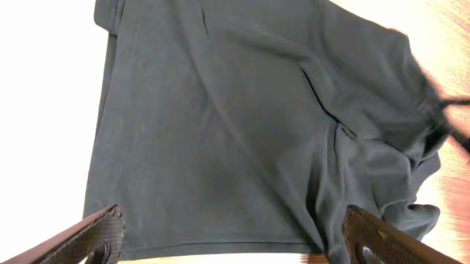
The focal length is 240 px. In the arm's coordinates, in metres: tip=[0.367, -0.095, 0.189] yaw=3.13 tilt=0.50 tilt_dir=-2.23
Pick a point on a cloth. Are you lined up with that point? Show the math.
Cloth: at (266, 128)
Where the gripper would land: (181, 149)
Error right in the image ≈ 0.111 m
Error up in the image ≈ 0.025 m
Image right, in the arm's axes = (cos(yaw), sin(yaw)) = (cos(3.13), sin(3.13)) = (-1.000, 0.012)
Image up, in the arm's axes = (-sin(yaw), cos(yaw)) = (-0.012, -1.000)
Move = error right * image right + error up * image up = 0.111 * (-1.000, 0.012) + 0.025 * (-0.012, -1.000) = (-0.111, -0.024) m
New position = tip + move = (0.367, -0.095) + (-0.111, -0.024) = (0.256, -0.119) m
Length of the move = sqrt((-0.111)^2 + (-0.024)^2) = 0.114 m
Lined up (within 0.02 m)? 0.114 >= 0.02, so no
